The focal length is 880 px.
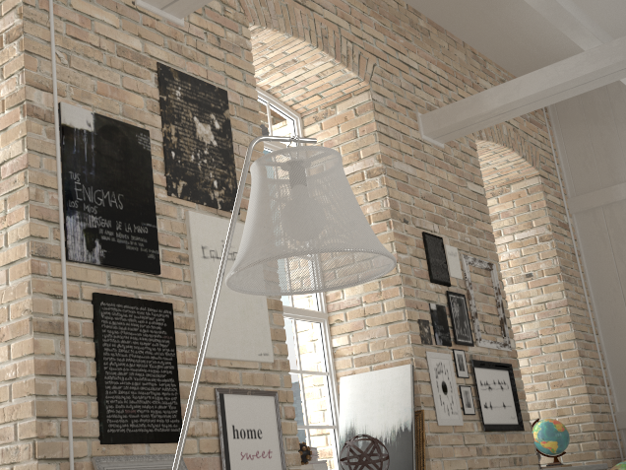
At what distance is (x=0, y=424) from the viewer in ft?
12.0

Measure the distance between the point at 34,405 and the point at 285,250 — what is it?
6.19 ft

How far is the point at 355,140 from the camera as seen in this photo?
22.2 feet

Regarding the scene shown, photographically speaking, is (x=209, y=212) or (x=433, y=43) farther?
(x=433, y=43)

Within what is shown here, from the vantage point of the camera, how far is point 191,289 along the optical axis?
4.49 meters

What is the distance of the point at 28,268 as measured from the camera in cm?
369

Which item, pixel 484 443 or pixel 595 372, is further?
pixel 595 372

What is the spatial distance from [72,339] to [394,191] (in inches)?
133

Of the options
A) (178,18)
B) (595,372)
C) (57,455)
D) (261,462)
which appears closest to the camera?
(57,455)

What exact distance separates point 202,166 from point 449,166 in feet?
10.6

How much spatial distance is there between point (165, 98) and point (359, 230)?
275 centimetres

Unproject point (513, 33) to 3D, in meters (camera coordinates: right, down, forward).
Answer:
(1.86, -1.90, 8.58)

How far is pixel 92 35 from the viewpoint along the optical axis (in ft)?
14.4

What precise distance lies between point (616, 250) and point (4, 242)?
7.20m

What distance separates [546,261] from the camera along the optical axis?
9.12m

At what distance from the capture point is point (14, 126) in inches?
155

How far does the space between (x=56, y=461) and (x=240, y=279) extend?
5.37 ft

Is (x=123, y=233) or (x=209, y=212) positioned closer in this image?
(x=123, y=233)

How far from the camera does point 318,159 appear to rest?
90.6 inches

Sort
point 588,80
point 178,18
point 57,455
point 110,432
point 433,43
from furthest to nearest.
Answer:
point 433,43
point 588,80
point 178,18
point 110,432
point 57,455

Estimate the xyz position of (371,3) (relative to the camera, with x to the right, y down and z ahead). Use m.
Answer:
(0.46, -1.86, 7.18)

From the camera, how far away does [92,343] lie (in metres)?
3.85

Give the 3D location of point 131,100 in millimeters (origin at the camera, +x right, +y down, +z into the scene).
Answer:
(-945, -704, 4493)
